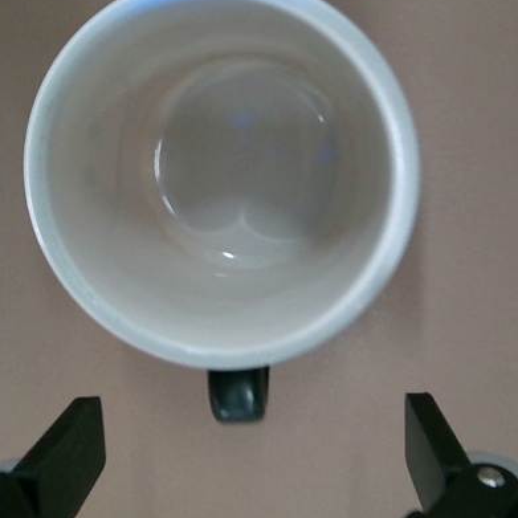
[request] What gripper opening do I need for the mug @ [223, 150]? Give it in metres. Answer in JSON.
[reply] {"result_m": 0.097}
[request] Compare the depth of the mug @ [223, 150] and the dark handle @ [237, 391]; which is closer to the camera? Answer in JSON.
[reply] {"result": "dark handle"}
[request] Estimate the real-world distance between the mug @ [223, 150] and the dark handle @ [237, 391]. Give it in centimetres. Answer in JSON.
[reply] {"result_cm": 9.7}
